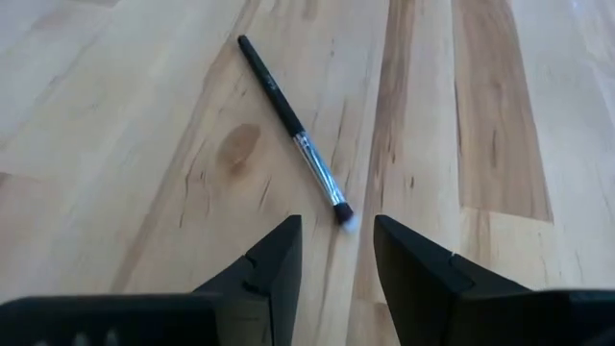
Which one is farther, camera-wise: the spot at pixel (487, 88) or the spot at pixel (563, 241)? -> the spot at pixel (487, 88)
How far does the spot at pixel (267, 19) sit from the spot at pixel (541, 31) (mm)? No need to be exact. -> 188 mm
How far away does the spot at pixel (541, 31) sit from the point where this was shot (mm)? No need to be exact. -> 213 mm
